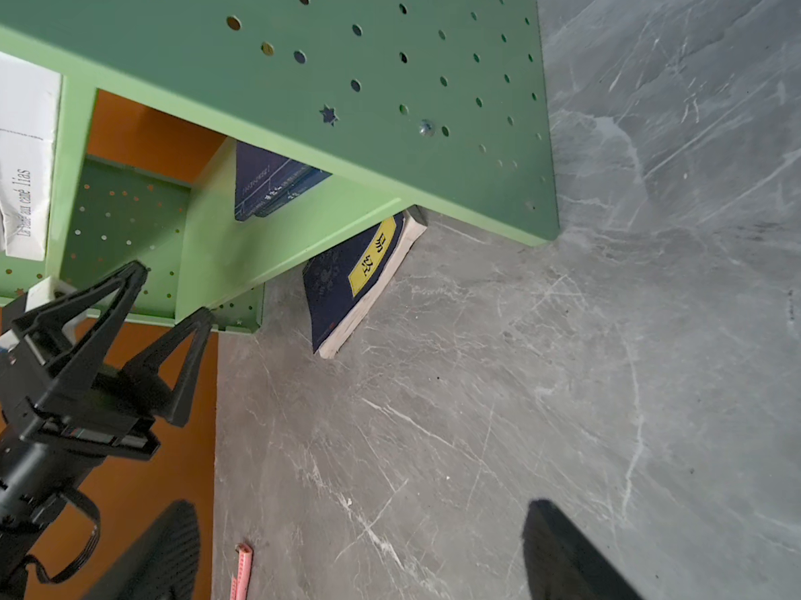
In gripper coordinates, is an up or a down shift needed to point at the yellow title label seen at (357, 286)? down
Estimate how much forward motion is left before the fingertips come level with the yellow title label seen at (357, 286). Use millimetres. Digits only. 346
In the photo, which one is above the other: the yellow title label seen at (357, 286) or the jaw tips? the yellow title label seen at (357, 286)
